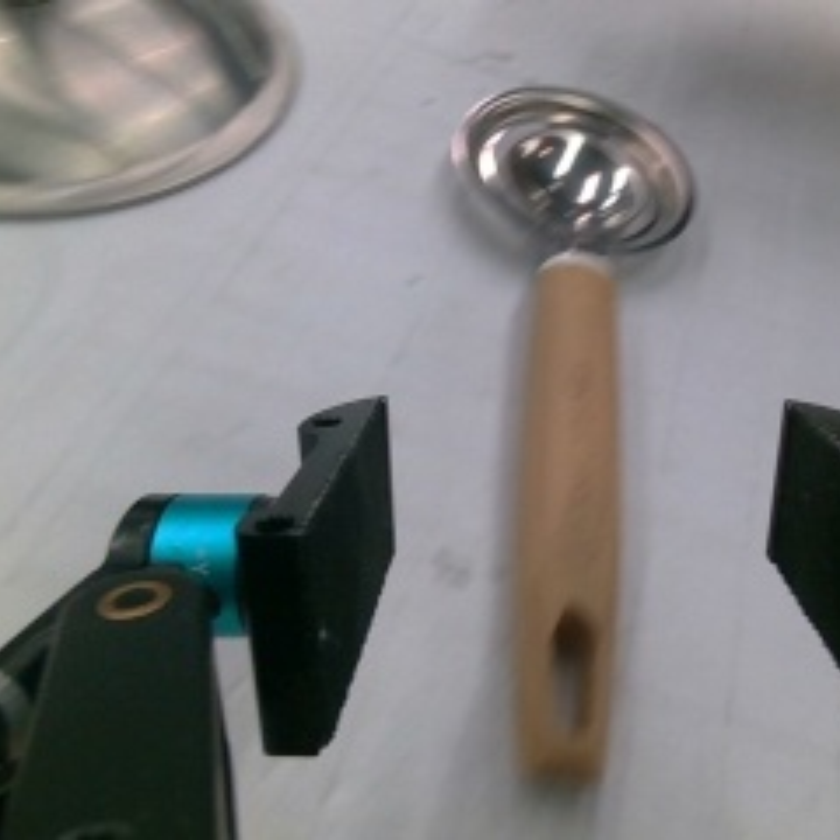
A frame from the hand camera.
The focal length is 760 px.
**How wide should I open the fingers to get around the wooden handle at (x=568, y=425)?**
I'd estimate 2.1 cm.

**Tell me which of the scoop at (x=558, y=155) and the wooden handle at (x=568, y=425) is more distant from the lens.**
Probably the scoop.

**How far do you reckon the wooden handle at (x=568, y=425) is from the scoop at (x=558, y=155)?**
About 10.8 cm apart.

